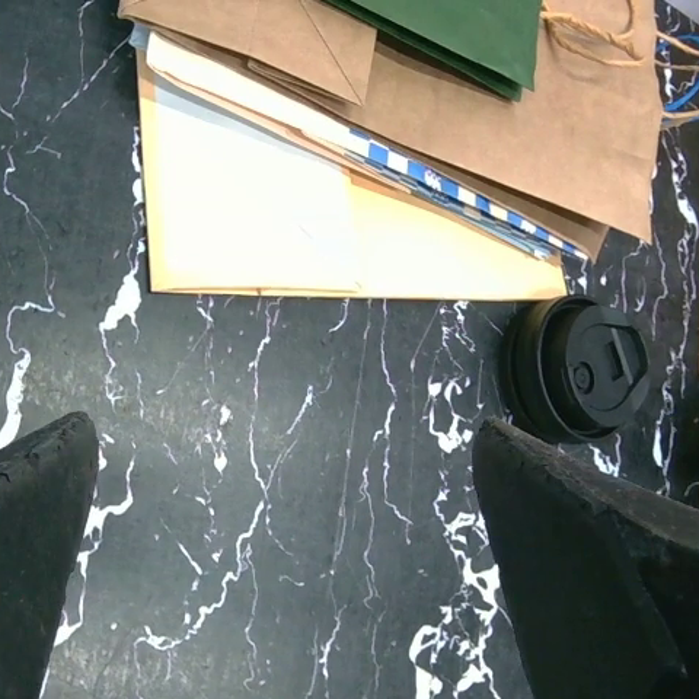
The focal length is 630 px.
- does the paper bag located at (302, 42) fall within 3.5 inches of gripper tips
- Nope
